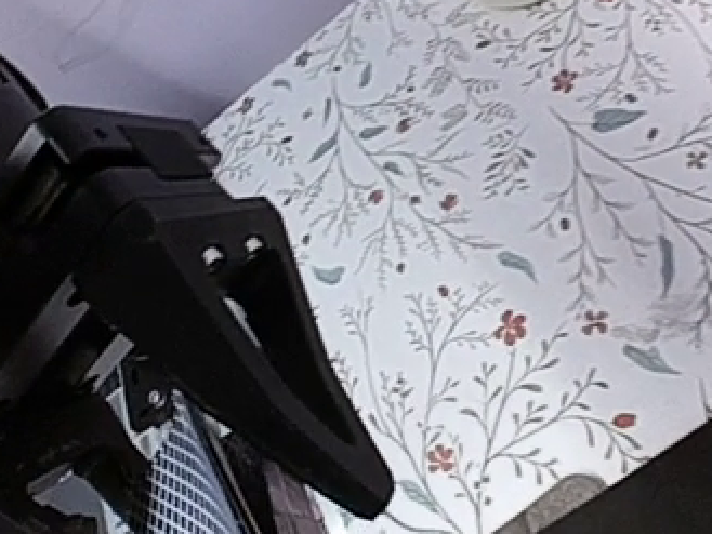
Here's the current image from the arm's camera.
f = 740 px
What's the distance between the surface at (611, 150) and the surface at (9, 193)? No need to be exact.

0.34 metres

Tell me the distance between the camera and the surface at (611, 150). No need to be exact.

0.39 metres

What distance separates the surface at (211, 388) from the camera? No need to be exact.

0.14 metres

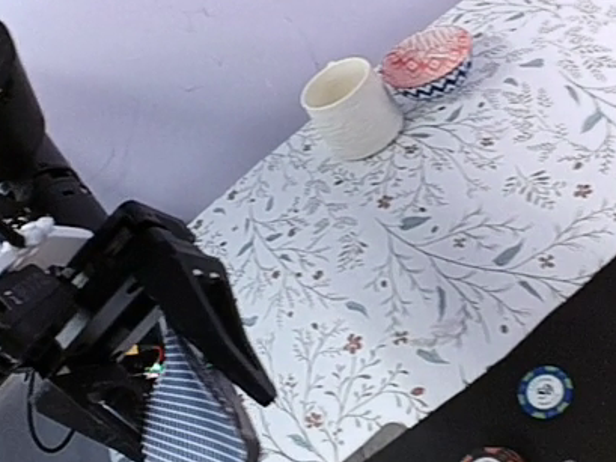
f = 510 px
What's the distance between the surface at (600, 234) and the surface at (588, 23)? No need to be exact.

0.32 metres

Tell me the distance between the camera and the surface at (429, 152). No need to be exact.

0.55 metres

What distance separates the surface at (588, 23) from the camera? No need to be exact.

0.53 metres

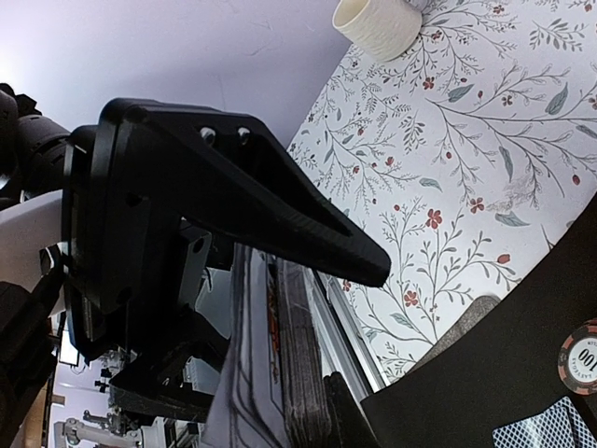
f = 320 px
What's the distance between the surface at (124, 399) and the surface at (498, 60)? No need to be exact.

0.39 metres

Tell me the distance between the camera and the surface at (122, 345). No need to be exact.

0.12 metres

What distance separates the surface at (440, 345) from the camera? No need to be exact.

0.24 metres

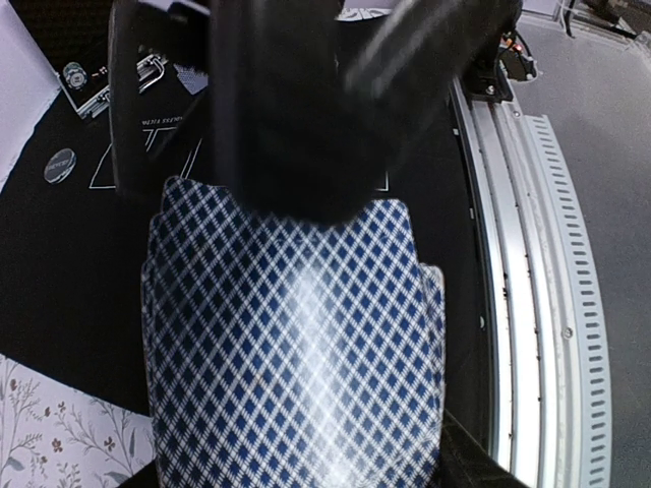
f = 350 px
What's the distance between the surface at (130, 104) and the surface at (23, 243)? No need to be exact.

0.44 metres

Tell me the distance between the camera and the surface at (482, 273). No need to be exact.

0.30 metres

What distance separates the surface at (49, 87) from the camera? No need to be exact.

0.51 metres

